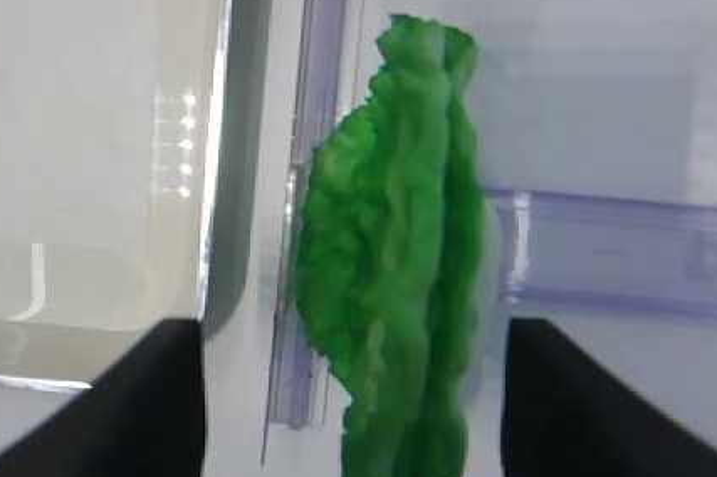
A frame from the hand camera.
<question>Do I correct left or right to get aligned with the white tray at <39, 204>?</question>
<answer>left</answer>
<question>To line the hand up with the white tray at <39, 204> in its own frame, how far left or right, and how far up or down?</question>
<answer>left: 9.2 cm and down: 2.1 cm</answer>
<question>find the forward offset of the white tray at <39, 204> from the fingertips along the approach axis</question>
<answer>12.2 cm</answer>
